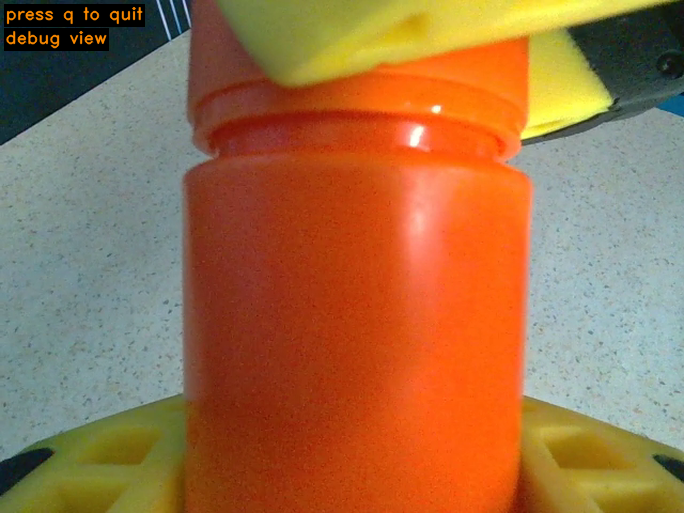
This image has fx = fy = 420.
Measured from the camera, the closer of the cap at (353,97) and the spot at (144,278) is the cap at (353,97).
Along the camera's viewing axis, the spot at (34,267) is 13.0 in out.
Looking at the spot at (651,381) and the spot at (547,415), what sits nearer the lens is the spot at (547,415).
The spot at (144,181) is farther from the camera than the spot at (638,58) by 11.6 in.
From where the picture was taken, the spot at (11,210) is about 14.2 in away.
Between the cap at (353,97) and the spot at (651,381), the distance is 14.3 in.
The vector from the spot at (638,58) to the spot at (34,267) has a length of 15.7 in.
